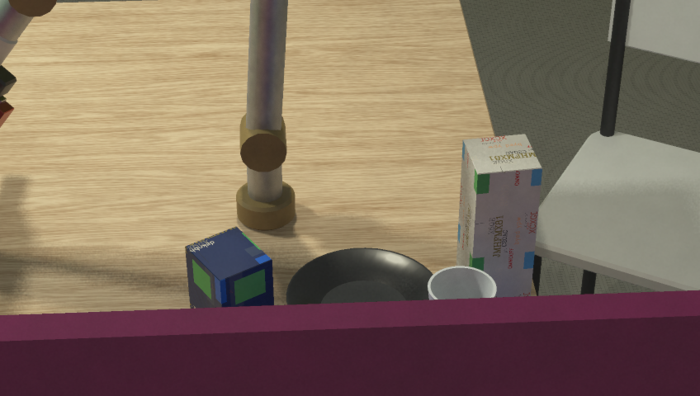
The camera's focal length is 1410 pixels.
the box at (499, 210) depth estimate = 1.56 meters
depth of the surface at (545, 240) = 2.46 meters
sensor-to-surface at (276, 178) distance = 1.74 meters
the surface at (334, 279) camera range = 1.67 meters
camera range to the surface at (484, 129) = 1.96 meters
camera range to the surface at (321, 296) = 1.65 meters
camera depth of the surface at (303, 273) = 1.66 meters
